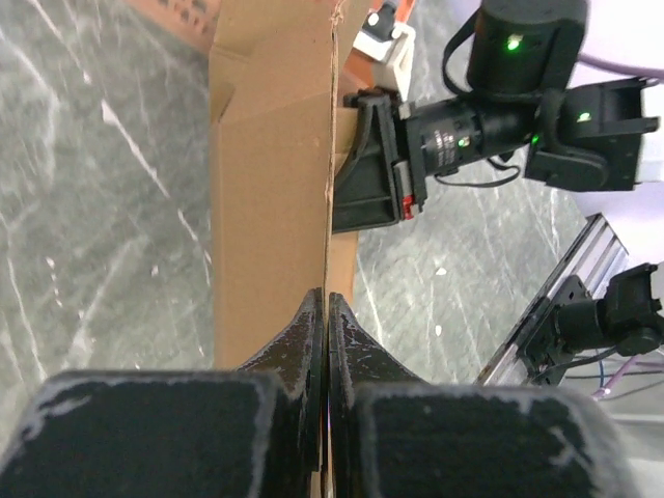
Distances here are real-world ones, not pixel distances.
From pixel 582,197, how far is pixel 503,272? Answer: 32.6 cm
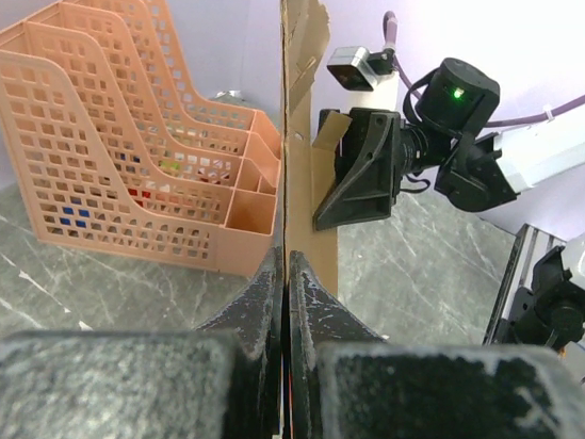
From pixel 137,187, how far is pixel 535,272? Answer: 56.2 cm
